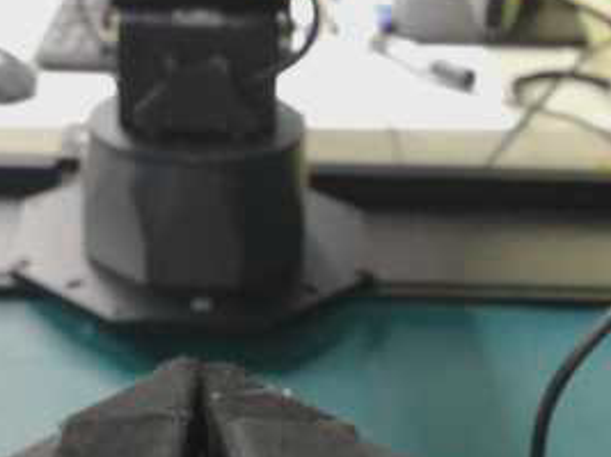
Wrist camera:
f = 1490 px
is the camera less than 200 centimeters away from point (21,103)
Return a boolean.
Answer:
true
I need to know: is point (76,103) nearer the camera than point (591,252) is? Return a boolean.
Answer:
false
Please tell me the depth of point (335,332) as seen from the camera. Reply in plain English.
Answer:
About 80.5 centimeters from the camera.
